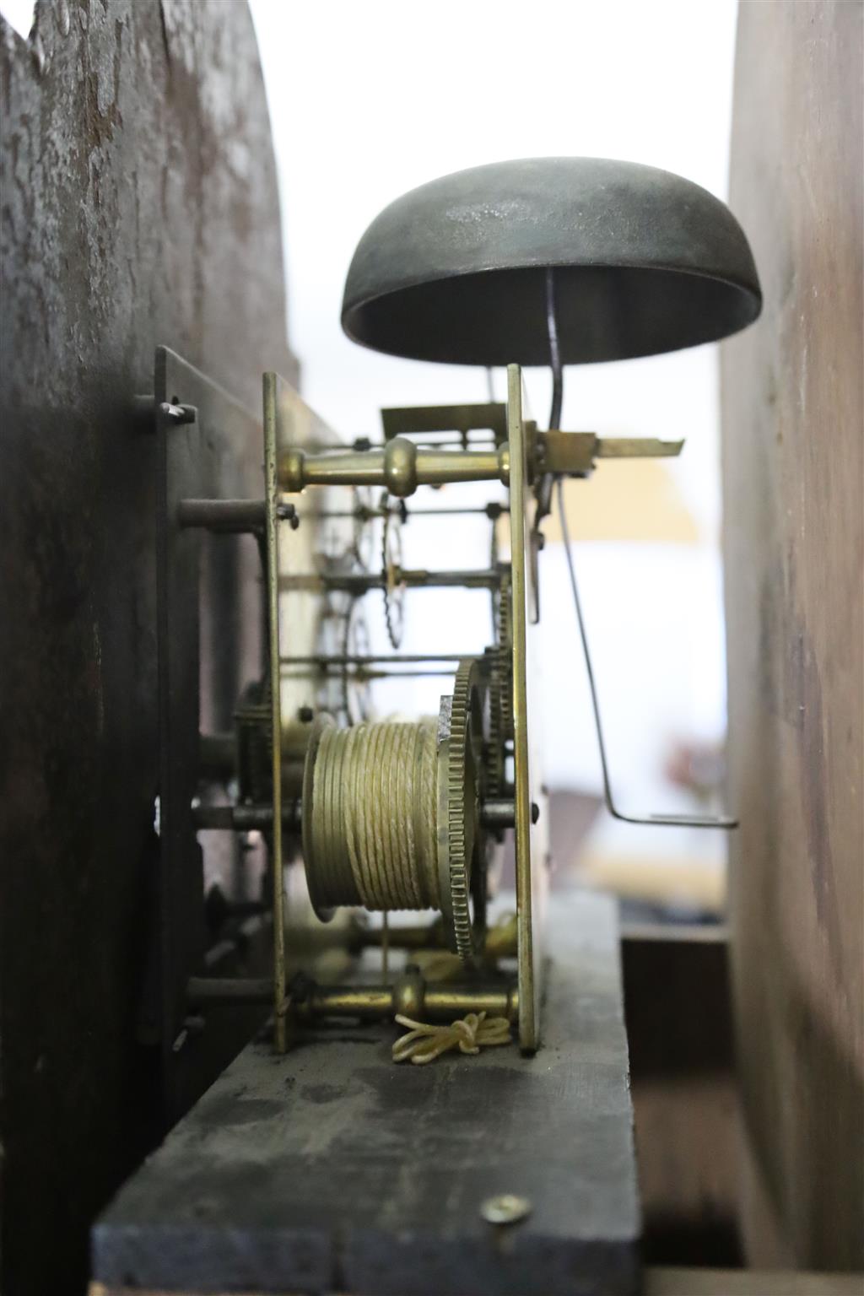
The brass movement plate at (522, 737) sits 45.6 cm from the camera.
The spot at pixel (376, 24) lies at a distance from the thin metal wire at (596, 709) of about 26.8 cm.
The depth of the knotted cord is 45.5 cm.
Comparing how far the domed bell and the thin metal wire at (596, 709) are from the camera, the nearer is the domed bell.
